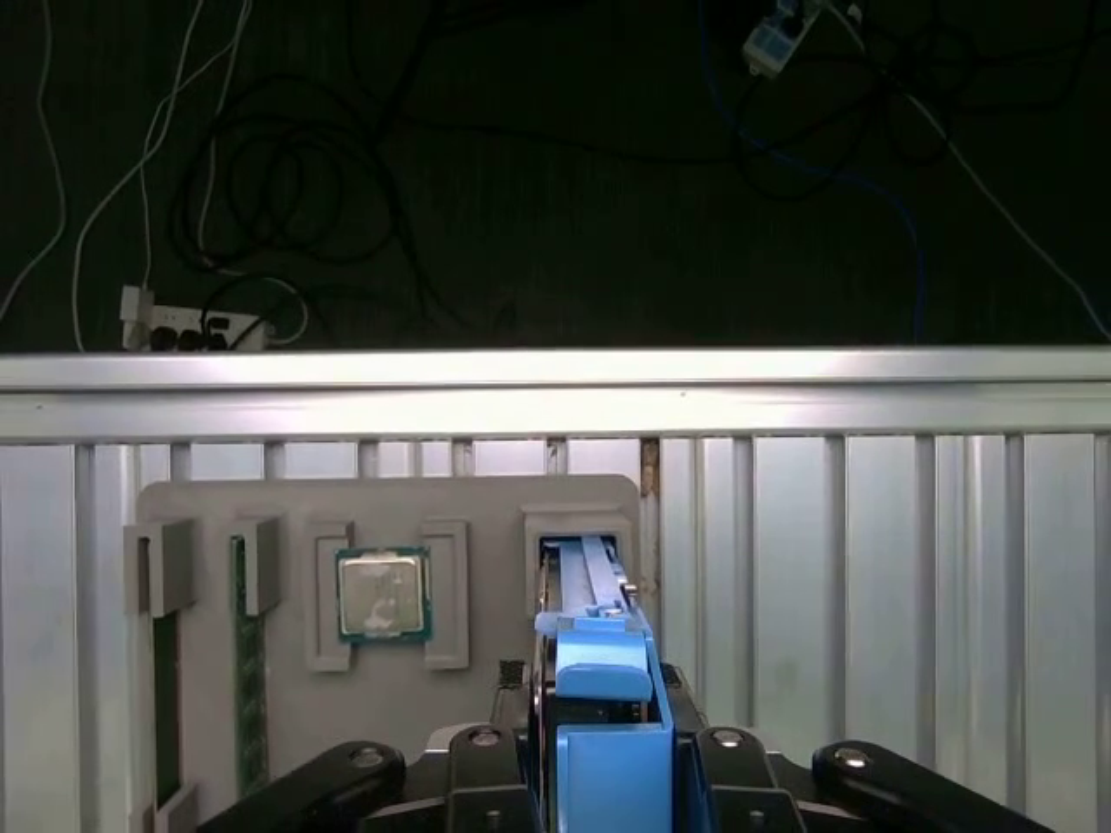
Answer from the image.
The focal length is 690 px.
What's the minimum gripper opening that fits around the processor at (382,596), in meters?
Roughly 0.036 meters.
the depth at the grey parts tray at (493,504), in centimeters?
The grey parts tray at (493,504) sits about 28.6 centimeters away.
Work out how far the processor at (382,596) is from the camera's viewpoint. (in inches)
The processor at (382,596) sits about 10.7 inches away.
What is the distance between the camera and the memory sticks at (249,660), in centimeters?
The depth is 26.8 centimeters.
